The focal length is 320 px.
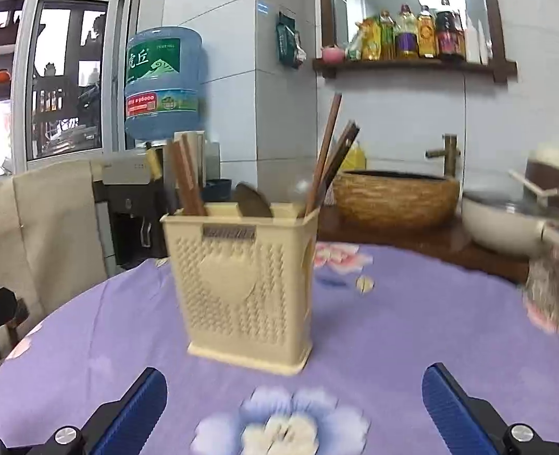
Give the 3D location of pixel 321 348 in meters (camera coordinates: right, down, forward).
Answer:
(0.047, 0.133, 0.335)

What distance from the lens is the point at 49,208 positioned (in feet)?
2.863

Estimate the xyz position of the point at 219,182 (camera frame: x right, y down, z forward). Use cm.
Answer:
(-18.9, -14.3, 99.2)

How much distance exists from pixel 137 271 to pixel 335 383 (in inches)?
17.47

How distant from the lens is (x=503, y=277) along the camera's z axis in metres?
0.604

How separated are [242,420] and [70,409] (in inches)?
6.98

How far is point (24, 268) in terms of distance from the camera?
0.798m

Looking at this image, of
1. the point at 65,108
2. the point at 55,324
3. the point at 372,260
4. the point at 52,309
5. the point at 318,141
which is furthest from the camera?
the point at 318,141

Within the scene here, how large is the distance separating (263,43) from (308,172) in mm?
542

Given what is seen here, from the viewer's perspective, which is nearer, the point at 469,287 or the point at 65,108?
the point at 469,287

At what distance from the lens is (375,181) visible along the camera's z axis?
772mm

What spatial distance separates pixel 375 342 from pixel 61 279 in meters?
1.051

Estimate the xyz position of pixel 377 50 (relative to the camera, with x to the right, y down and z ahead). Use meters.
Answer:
(0.338, -0.656, 0.999)

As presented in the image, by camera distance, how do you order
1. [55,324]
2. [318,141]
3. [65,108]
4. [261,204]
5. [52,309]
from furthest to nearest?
[318,141] > [65,108] > [52,309] > [55,324] > [261,204]

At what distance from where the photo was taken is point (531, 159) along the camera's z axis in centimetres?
75.0

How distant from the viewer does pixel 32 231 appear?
2.693 ft

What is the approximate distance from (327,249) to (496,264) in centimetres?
39.4

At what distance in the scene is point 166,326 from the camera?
0.385 m

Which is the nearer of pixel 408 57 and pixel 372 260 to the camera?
pixel 372 260

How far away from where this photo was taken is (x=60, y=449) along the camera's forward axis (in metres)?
0.052

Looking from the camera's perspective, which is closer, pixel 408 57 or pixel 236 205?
pixel 236 205

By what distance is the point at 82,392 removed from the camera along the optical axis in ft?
0.835

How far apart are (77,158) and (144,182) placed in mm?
368
